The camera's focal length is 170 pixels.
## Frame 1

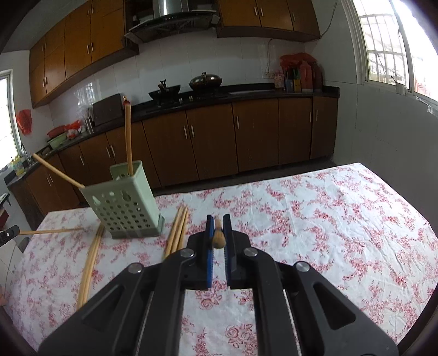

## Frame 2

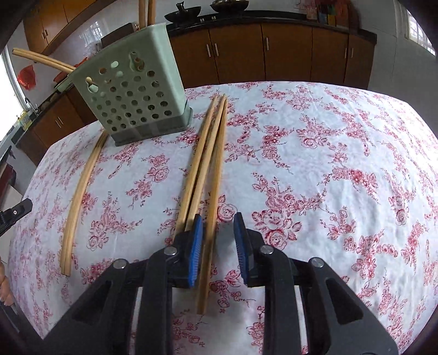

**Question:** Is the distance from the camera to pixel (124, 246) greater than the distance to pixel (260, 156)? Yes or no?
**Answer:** No.

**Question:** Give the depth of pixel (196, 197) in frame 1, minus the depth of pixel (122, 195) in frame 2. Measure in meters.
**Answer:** 0.24 m.

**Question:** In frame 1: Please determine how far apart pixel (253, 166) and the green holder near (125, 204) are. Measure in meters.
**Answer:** Roughly 1.40 m.

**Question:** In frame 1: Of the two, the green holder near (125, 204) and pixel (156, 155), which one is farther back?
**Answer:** Pixel (156, 155).

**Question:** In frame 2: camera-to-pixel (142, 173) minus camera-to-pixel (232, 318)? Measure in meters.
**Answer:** Roughly 0.09 m.

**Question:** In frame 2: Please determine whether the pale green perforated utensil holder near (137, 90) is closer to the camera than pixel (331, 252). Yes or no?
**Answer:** No.

